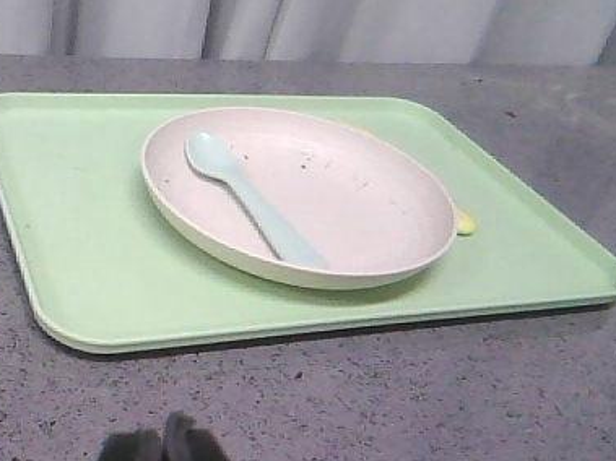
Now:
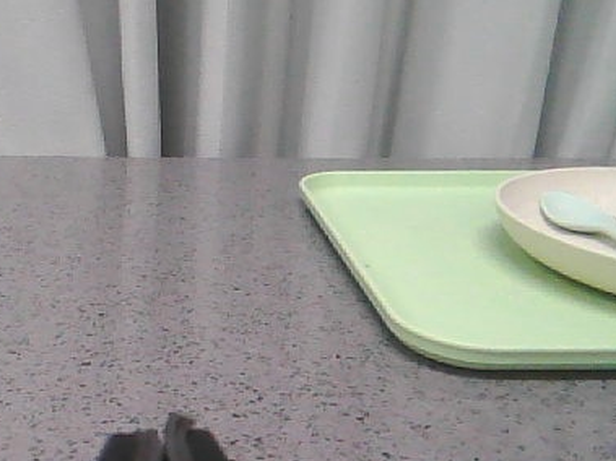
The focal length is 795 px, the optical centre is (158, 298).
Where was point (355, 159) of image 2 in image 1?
[39, 57]
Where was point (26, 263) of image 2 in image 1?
out of view
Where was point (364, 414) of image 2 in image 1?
[3, 416]
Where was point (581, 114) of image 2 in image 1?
[241, 20]
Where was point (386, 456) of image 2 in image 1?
out of view
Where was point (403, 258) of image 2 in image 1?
[62, 213]
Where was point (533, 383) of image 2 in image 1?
[143, 364]
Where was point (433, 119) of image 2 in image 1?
[112, 16]
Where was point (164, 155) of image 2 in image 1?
out of view
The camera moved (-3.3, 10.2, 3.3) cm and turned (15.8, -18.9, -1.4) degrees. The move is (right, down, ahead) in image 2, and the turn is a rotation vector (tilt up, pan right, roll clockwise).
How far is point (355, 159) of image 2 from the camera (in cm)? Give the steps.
In image 1: (39, 57)
Lens distortion: small
With the camera's turn undone = (39, 57) rotated by (-15.8, 18.9, 1.4) degrees = (308, 285)
Parallax in y = 285 - 159 = 126 px
Pixels from centre = 285 - 298 = -13 px
Depth = (focal length * move down - pixels from centre * move ahead) / parallax = (795 * 10.2 - (-13) * 3.3) / 126 = (8109 - (-42.9)) / 126 = 8151.9 / 126 = 64.7 cm
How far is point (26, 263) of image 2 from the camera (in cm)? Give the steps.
In image 1: out of view, so can't triangulate
Estimated depth ≈ 42.4 cm
